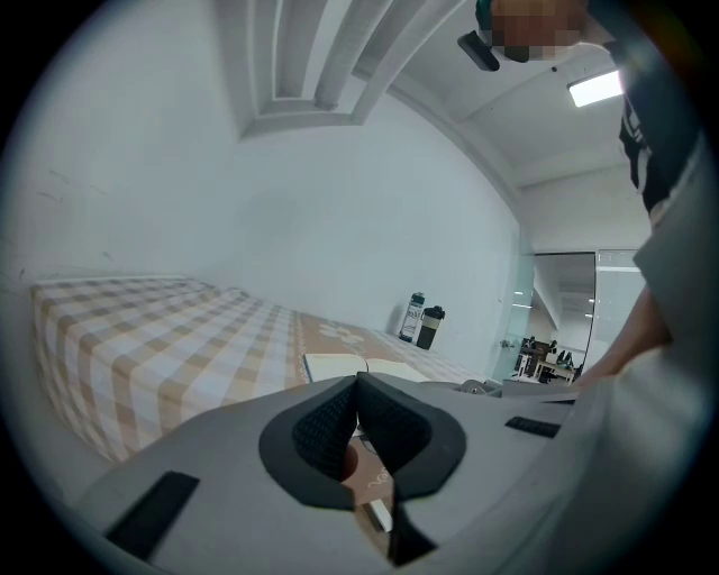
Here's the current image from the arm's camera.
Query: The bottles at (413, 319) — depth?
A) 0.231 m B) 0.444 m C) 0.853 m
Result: C
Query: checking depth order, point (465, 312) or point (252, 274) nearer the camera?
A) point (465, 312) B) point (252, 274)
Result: B
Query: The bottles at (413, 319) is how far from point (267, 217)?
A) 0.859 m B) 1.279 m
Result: A
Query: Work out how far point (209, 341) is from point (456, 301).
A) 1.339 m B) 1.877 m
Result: A
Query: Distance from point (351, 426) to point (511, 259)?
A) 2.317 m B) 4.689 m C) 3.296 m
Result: A
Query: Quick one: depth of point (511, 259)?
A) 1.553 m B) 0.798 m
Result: A
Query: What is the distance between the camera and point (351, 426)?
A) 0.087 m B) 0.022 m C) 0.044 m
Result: A
